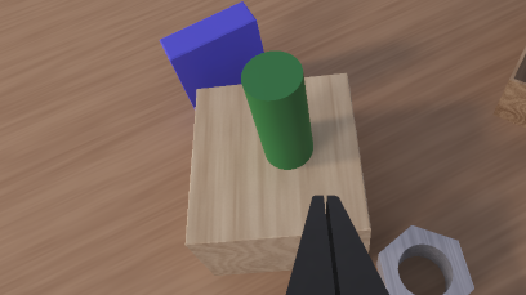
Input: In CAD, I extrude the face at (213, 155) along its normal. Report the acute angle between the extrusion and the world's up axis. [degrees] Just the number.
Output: 0
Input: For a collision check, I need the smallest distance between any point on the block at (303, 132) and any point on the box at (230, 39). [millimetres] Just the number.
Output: 14
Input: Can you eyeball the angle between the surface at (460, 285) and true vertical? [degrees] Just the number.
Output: 90
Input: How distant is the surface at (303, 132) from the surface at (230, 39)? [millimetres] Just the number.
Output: 86
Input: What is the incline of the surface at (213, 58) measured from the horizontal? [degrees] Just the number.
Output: 90
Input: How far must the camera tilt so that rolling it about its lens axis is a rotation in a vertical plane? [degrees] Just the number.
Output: 60
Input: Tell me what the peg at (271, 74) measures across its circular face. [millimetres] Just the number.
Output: 24
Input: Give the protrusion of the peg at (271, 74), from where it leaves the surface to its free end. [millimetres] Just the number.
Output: 57
